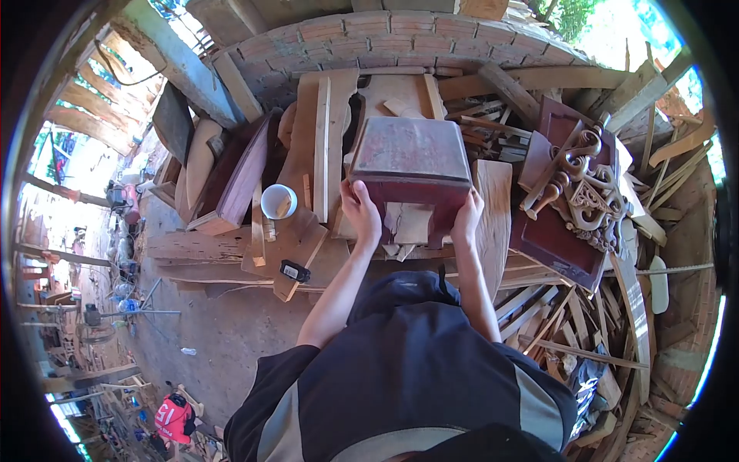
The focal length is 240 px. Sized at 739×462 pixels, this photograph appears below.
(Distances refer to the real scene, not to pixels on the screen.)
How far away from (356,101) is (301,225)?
574 millimetres

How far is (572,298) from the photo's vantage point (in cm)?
115.2

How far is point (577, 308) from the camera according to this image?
3.772 feet

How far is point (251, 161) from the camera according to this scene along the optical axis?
810 mm

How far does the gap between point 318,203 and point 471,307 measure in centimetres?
55.8

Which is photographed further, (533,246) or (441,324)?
(533,246)

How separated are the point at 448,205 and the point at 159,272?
5.617 ft

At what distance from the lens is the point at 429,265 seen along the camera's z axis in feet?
2.586

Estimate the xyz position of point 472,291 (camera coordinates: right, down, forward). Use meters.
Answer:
(0.214, 0.115, 0.455)

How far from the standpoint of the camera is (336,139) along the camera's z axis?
809 mm

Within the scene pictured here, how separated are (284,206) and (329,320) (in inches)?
17.86

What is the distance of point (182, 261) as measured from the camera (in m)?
0.964

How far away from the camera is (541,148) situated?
2.069 feet

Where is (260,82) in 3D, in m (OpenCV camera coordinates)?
(-0.564, -0.793, 0.925)

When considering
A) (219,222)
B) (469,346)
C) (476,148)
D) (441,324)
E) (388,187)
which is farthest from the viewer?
(476,148)

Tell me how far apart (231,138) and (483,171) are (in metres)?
1.222

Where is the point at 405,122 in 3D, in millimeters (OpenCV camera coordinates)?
(82, -271, 509)

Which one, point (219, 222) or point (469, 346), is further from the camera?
point (219, 222)

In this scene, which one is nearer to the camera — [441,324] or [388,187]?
[441,324]

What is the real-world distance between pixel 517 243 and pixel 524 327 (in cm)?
119.2

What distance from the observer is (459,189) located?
421mm

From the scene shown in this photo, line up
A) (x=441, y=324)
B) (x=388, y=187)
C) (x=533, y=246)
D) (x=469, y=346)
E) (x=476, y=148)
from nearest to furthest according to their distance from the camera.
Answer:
1. (x=469, y=346)
2. (x=441, y=324)
3. (x=388, y=187)
4. (x=533, y=246)
5. (x=476, y=148)

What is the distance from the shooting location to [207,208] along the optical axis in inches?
34.17
